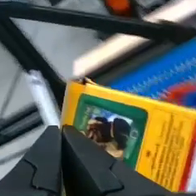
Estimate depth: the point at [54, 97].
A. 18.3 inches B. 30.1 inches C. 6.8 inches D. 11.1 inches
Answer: A.
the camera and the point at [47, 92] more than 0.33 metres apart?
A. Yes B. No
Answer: A.
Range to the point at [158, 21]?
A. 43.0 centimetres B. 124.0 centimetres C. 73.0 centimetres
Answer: A.
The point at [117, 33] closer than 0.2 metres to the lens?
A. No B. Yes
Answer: A.
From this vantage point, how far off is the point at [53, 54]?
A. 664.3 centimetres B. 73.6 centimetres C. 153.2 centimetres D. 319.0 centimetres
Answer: D.
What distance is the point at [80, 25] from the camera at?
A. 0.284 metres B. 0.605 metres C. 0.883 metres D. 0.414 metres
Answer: D.
